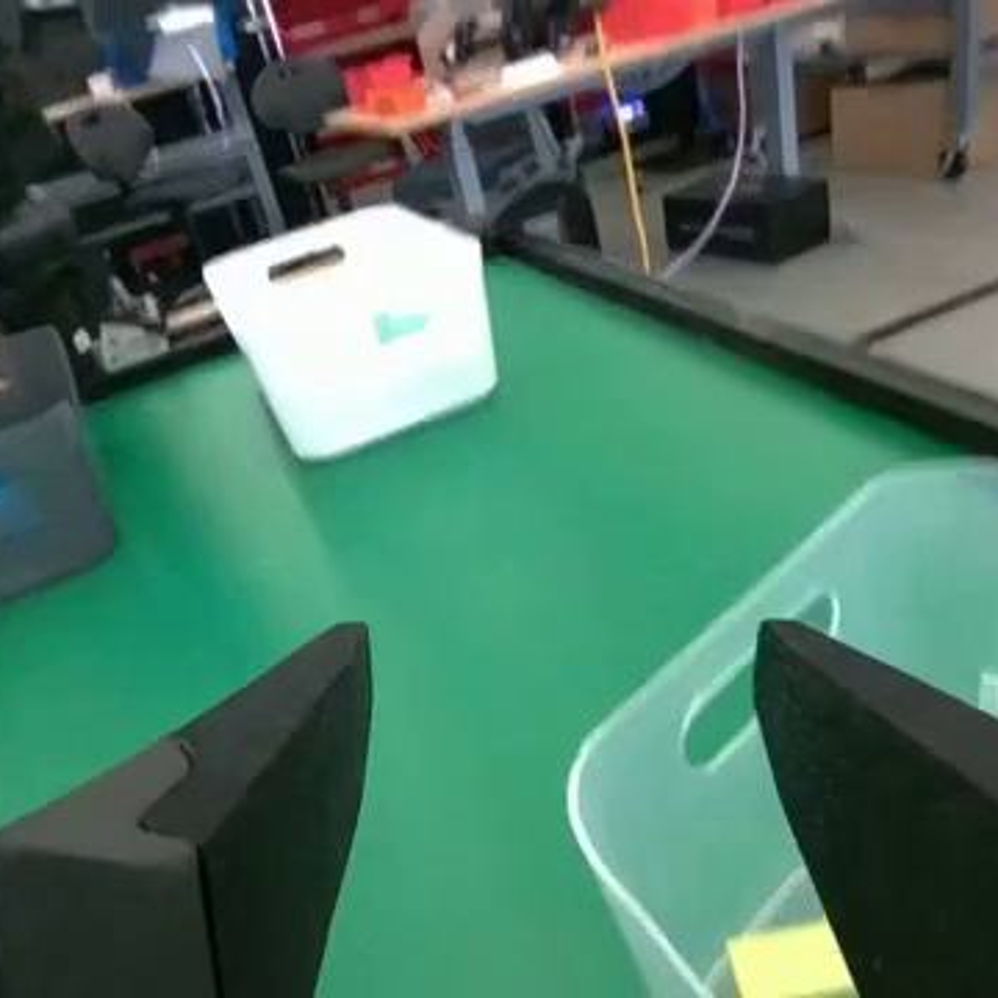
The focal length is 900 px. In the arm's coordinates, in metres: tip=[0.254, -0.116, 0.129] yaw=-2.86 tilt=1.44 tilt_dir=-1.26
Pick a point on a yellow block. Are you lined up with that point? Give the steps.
Yellow block: at (780, 957)
Going straight down, the gripper lands: below the image
Gap right in the image: about 0.029 m
Gap up in the image: about 0.032 m
Image right, in the arm's axes = (cos(yaw), sin(yaw)) = (cos(-2.86), sin(-2.86)) = (-0.961, -0.278)
Image up, in the arm's axes = (-sin(yaw), cos(yaw)) = (0.278, -0.961)
Move = gap right * image right + gap up * image up = 0.029 * (-0.961, -0.278) + 0.032 * (0.278, -0.961) = (-0.019, -0.039) m
Target = tip + move = (0.254, -0.116) + (-0.019, -0.039) = (0.235, -0.155) m
Length of the move = sqrt((-0.019)^2 + (-0.039)^2) = 0.043 m
Lined up (within 0.02 m)? 0.043 >= 0.02, so no
